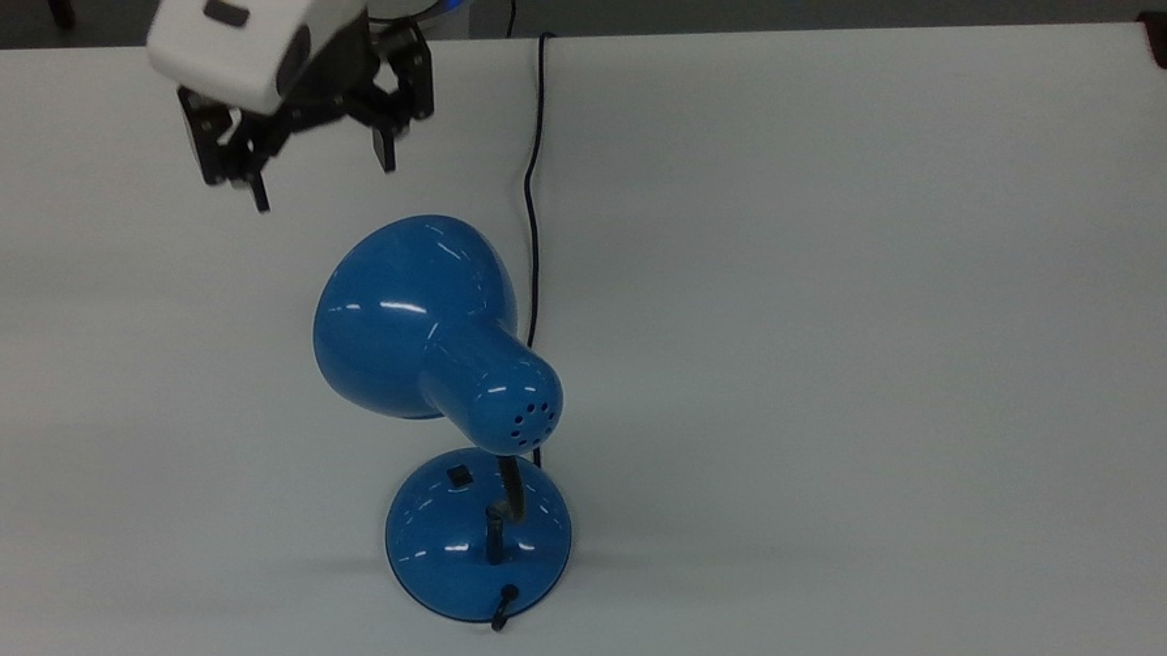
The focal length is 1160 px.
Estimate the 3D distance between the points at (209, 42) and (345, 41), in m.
0.087
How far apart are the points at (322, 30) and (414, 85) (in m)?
0.129
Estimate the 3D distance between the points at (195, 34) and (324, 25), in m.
0.062
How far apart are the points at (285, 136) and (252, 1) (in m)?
0.137
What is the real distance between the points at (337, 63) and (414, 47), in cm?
7.1
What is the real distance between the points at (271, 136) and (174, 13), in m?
0.130
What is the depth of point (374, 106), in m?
0.679
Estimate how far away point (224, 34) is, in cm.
53.0
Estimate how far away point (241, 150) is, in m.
0.689
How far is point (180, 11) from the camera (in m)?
0.533
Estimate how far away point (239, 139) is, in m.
0.690
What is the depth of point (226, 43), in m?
0.529
